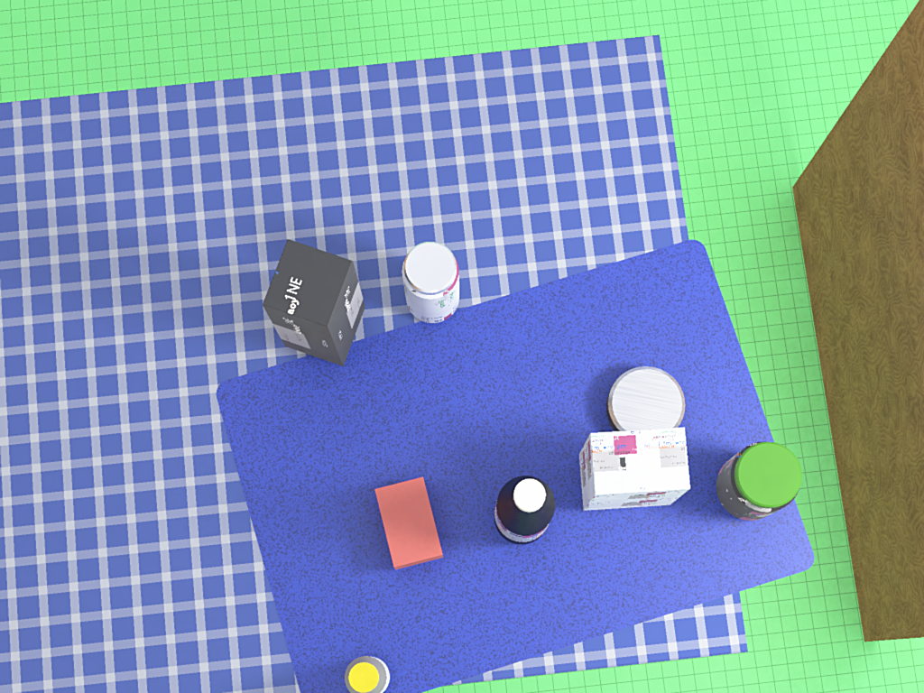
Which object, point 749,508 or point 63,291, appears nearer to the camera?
point 749,508

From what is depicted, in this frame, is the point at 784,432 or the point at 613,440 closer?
the point at 613,440

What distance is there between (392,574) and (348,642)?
0.088 m

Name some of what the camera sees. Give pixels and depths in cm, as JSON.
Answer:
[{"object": "box", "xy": [315, 301], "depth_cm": 157.9}]

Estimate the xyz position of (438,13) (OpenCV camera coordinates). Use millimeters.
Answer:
(-39, -563, 2655)

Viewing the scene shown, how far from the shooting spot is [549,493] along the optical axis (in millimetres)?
1599

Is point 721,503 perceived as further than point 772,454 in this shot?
Yes

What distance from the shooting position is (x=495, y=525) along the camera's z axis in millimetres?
1733

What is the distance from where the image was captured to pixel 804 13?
265.4 cm

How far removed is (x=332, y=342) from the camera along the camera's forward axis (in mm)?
1650

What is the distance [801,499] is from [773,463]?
0.890m

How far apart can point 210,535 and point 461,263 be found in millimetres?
416

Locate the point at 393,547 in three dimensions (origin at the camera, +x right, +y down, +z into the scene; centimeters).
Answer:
(-7.3, 21.6, 169.3)

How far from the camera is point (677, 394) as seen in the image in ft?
5.691

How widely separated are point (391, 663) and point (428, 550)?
0.133 metres

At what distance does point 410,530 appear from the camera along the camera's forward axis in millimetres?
1697

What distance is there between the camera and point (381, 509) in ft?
5.583

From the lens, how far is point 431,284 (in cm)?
164.9
